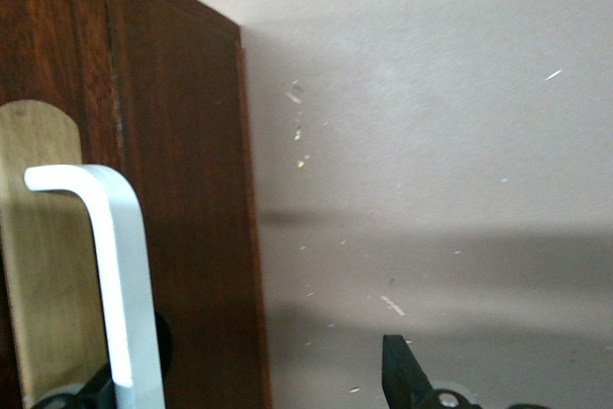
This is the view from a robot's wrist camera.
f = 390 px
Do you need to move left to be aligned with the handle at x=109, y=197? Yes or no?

yes

